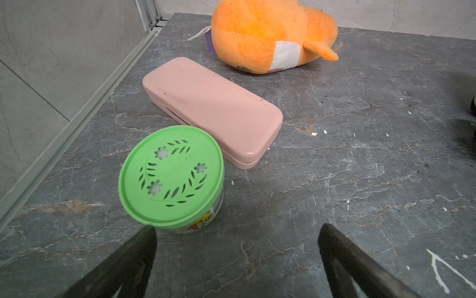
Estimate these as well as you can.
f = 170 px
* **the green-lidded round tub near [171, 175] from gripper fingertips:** 5.5 cm
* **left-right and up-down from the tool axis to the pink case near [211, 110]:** left by 2.7 cm / up by 3.8 cm
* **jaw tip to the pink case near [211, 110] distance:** 11.4 cm
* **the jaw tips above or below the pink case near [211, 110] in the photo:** below
